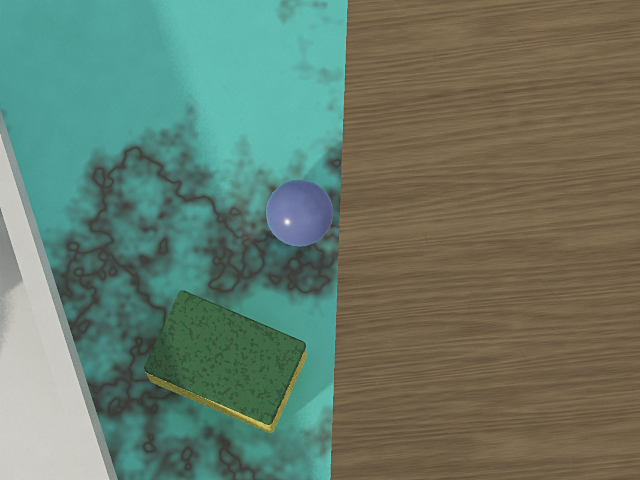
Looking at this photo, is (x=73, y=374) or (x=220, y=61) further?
(x=220, y=61)

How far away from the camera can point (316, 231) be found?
120.5 centimetres

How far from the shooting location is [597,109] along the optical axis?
6.938ft

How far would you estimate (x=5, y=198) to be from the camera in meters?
1.167

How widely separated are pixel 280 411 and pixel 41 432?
152 mm

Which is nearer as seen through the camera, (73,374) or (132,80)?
(73,374)

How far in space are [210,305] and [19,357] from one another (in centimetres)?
13.1

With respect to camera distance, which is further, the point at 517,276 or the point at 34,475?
the point at 517,276

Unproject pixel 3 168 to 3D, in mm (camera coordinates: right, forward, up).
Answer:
(-194, 1172, 44)

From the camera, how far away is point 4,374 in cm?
121.2

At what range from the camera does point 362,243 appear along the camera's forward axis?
6.816ft

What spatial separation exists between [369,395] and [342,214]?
20.2 centimetres

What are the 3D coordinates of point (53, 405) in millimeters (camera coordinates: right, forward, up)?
(-168, 1207, -104)

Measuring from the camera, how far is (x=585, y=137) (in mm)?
2107

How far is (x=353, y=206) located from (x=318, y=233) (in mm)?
883

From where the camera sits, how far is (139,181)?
1247 mm

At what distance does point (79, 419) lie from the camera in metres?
1.132
